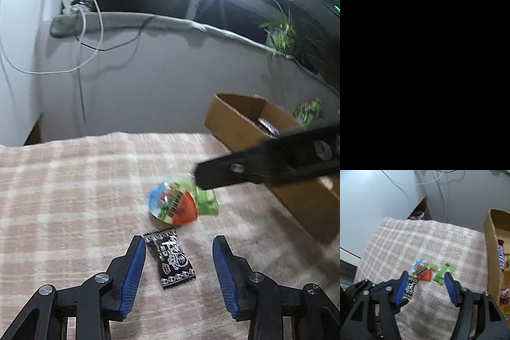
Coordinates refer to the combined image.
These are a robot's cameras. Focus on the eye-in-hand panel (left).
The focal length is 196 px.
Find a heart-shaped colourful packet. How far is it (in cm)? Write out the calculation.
Position in the image: (172, 204)
Edges: (149, 204), (194, 203)
Span in pixels = sqrt((194 - 149)^2 + (204 - 203)^2) = 45 px
True span ≈ 4.2 cm
Distance = focal length * true span / span in pixels = 196 * 4.2 / 45 = 18.3 cm
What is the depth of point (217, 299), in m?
0.134
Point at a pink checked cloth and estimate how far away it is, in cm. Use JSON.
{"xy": [40, 201], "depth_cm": 15.4}
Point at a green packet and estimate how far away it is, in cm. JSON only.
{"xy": [208, 198], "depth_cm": 19.8}
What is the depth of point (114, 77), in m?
0.501
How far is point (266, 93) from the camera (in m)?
0.686
